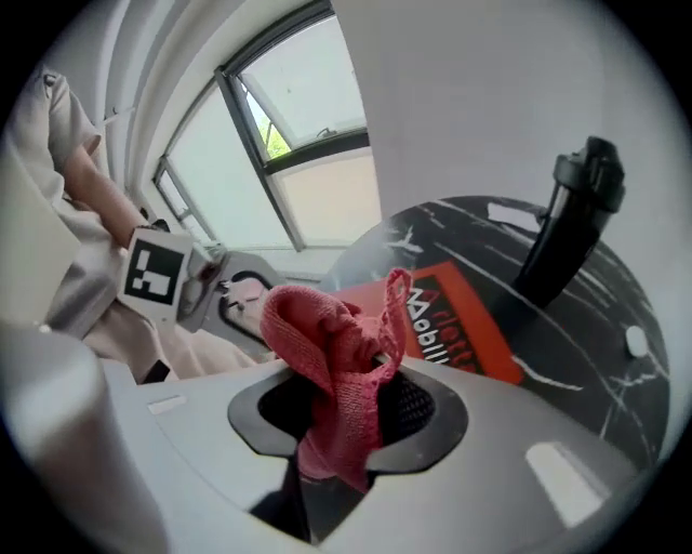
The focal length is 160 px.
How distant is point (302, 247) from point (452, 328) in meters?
1.53

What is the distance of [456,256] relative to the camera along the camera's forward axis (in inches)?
10.06

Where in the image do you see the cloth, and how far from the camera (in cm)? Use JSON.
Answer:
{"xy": [330, 347], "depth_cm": 8.7}

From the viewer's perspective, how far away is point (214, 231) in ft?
6.72

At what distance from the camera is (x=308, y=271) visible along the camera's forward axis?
1.35 m

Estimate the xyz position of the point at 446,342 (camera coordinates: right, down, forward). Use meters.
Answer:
(0.098, 0.069, 0.142)

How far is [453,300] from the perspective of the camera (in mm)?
169

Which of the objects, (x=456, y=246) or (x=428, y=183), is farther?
(x=428, y=183)

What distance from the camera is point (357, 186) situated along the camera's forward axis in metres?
1.00

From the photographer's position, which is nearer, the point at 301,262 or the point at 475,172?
the point at 475,172

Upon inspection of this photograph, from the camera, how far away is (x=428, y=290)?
0.19 m

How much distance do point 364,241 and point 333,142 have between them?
83.1 centimetres

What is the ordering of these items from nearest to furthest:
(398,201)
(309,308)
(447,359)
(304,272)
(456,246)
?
(309,308), (447,359), (456,246), (398,201), (304,272)

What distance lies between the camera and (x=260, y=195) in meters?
1.30

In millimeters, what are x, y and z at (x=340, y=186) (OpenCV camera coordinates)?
(-51, -596, 1042)

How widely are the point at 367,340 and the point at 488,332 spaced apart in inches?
5.58

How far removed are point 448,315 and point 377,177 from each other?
666mm

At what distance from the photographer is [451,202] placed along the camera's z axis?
1.266 feet
